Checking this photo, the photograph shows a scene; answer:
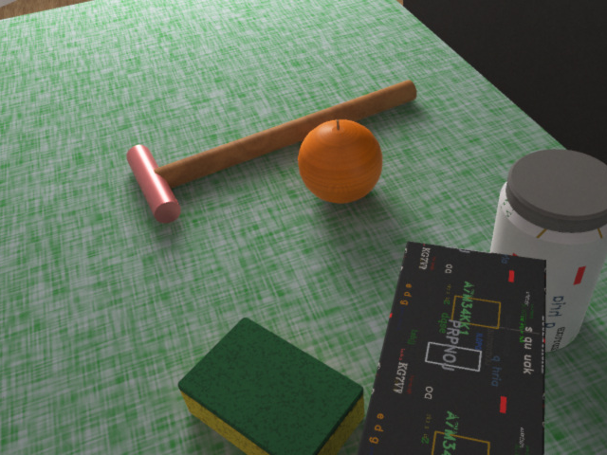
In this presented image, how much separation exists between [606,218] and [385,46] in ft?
1.745

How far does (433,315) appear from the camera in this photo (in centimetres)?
23.5

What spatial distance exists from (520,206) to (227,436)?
0.259 m

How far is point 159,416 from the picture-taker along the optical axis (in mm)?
466

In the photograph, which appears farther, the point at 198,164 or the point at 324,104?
the point at 324,104

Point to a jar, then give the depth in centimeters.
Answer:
(561,229), 38.1 centimeters

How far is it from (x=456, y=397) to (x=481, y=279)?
0.183ft

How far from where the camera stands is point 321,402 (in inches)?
16.48

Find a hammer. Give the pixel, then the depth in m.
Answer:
(248, 148), 0.668 m

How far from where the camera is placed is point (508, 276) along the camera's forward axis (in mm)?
245

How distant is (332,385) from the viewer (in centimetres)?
42.7

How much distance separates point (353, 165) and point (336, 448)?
0.256m

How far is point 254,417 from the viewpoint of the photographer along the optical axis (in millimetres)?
416

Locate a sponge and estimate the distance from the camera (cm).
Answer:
(272,395), 42.6 cm

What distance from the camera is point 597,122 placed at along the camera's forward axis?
0.794m

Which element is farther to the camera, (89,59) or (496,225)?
(89,59)

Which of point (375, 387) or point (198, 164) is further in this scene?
point (198, 164)

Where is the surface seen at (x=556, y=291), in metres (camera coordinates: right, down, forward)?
(0.175, 0.044, 0.416)

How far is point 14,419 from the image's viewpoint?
47.7 centimetres

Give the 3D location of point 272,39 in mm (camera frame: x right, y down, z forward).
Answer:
(-44, -273, 889)
